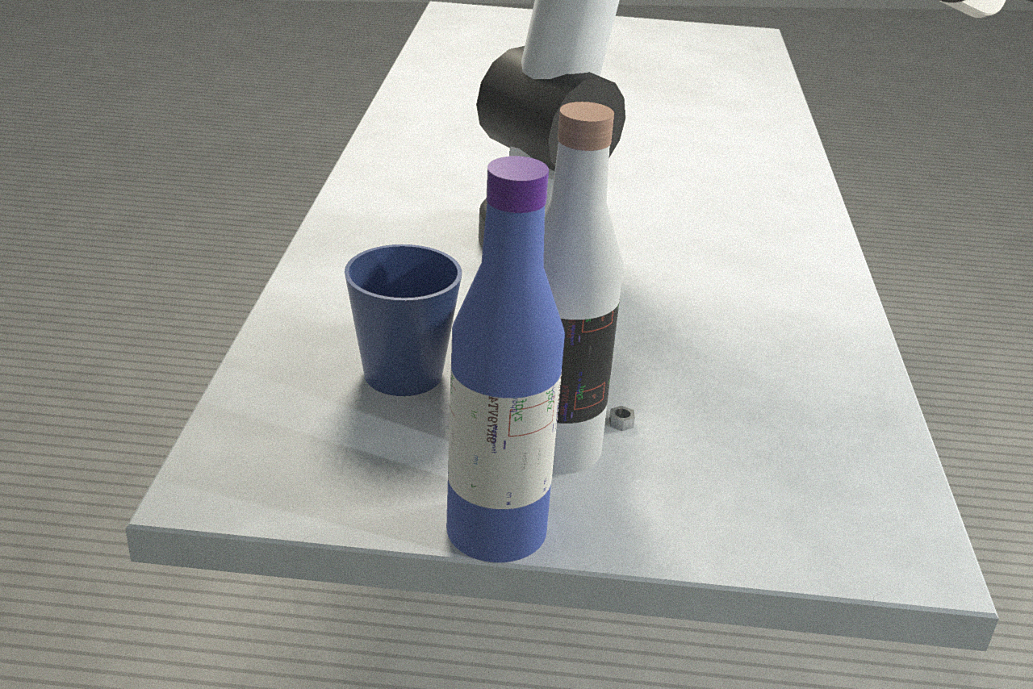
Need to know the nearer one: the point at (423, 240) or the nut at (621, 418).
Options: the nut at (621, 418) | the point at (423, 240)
the nut at (621, 418)
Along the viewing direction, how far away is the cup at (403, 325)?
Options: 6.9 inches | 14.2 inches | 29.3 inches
29.3 inches
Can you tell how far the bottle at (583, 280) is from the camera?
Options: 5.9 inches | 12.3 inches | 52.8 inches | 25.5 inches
25.5 inches
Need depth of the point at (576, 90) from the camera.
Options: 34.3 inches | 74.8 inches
34.3 inches
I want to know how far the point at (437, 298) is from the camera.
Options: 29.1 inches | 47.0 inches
29.1 inches
